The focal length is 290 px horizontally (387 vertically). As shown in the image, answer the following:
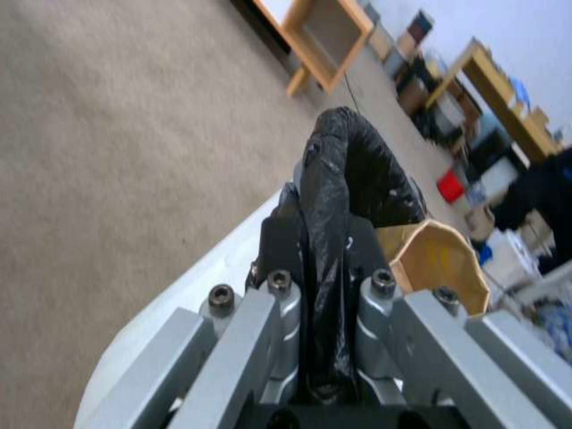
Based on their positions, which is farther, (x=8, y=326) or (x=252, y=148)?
(x=252, y=148)

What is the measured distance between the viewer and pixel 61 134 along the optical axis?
0.594 meters

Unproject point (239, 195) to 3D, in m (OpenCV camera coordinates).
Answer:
(-0.139, -0.042, 0.848)

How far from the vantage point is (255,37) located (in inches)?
58.51

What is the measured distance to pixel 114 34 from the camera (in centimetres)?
83.4

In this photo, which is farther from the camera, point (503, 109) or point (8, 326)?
point (503, 109)

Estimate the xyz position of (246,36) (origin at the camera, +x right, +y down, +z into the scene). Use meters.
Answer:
(-0.196, -0.654, 1.414)

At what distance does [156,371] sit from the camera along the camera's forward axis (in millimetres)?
62

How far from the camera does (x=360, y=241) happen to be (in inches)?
3.69

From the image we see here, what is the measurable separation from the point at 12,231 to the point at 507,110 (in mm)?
3763

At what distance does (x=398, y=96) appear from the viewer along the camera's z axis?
318.5cm

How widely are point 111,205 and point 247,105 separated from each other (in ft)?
2.101

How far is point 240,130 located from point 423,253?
0.865 meters

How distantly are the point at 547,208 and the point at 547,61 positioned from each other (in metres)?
2.185

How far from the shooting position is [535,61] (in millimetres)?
3365

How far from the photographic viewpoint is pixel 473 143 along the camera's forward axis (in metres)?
3.643

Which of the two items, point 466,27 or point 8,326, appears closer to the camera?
point 8,326

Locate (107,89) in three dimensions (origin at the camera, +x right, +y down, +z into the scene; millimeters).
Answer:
(-455, -238, 725)

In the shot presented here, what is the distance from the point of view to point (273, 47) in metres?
1.565

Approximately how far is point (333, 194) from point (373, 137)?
94 millimetres

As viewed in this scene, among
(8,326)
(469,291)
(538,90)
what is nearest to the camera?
(469,291)

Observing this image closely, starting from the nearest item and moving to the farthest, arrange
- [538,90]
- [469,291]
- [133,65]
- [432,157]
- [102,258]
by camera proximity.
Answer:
[469,291] → [102,258] → [133,65] → [432,157] → [538,90]

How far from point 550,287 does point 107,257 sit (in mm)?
2676
